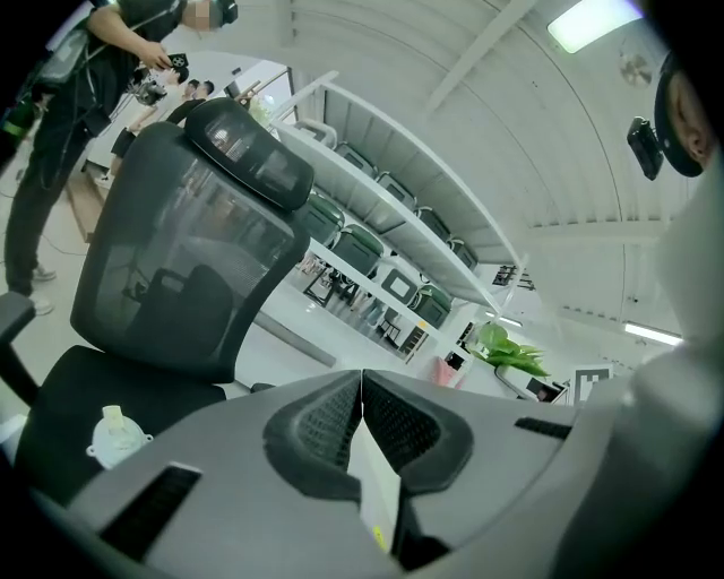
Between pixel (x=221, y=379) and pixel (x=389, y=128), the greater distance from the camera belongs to pixel (x=389, y=128).
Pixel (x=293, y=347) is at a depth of 4.9 feet.
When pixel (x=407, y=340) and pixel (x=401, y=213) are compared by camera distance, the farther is pixel (x=407, y=340).
